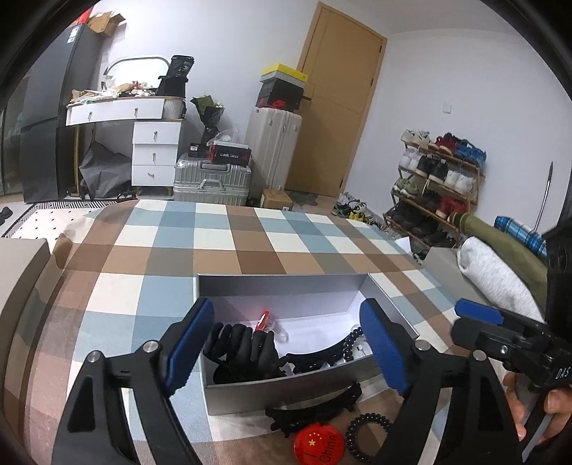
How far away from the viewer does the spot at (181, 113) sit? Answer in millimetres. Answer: about 1225 mm
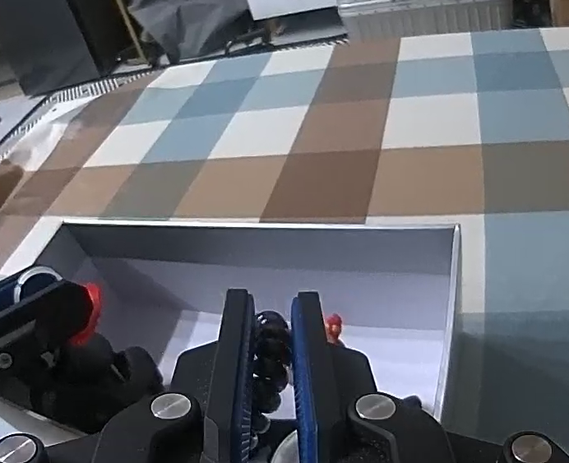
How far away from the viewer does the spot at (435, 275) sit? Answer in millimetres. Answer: about 187 mm
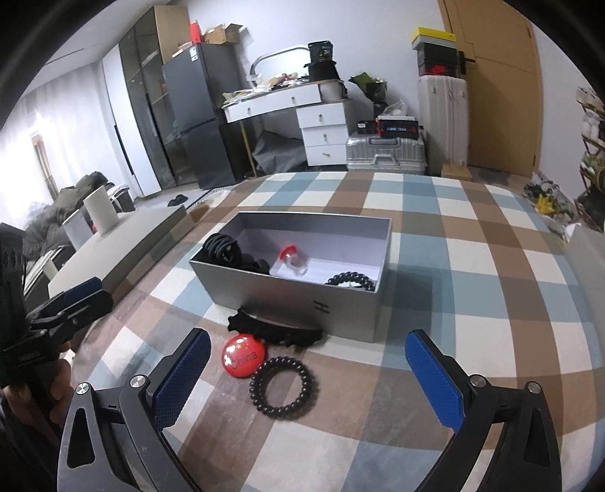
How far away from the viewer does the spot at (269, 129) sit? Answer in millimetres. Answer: about 1995 mm
